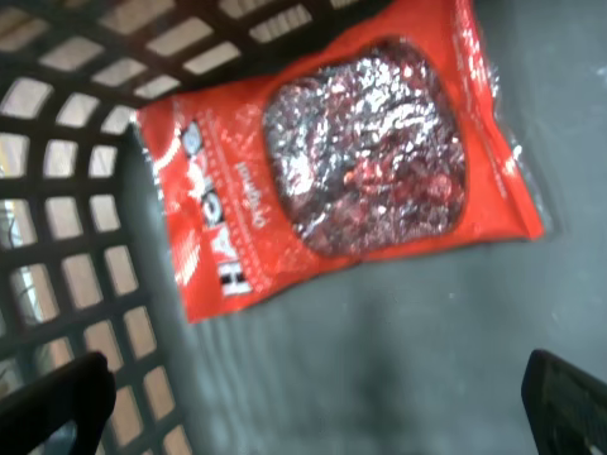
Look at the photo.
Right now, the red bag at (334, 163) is 95 millimetres from the gripper tips.
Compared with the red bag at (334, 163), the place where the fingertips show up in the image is lower.
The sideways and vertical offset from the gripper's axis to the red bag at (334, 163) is 7 millimetres to the right and 22 millimetres up.
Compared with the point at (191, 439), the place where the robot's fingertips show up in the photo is higher.
